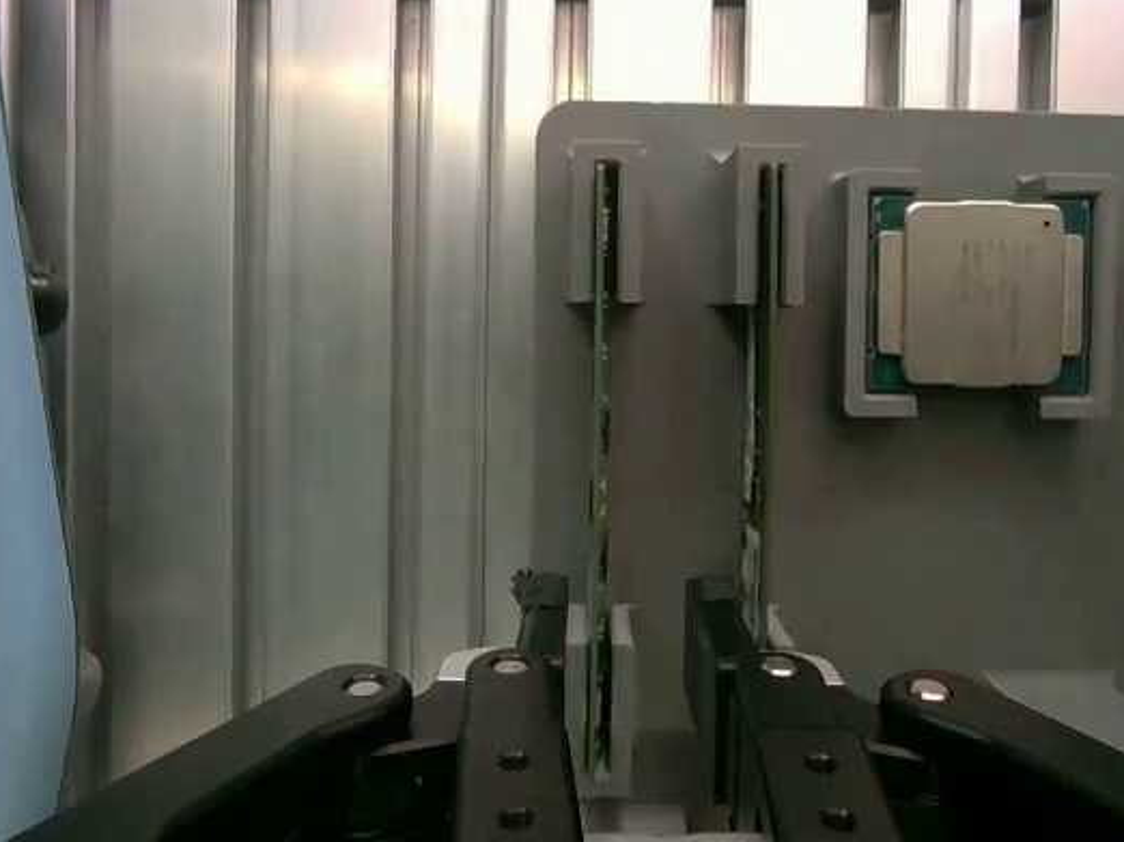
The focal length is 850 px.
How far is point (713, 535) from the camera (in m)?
0.209
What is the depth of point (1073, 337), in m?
0.199
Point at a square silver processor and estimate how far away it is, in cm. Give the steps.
Position in the image: (985, 261)
Edge pixels: (985, 201), (985, 386)
Apparent size = 386 - 201 = 185 px
Actual size ≈ 4.3 cm
Distance from the camera = focal length × actual size / apparent size = 850 × 4.3 / 185 = 19.8 cm
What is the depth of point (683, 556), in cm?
20.9
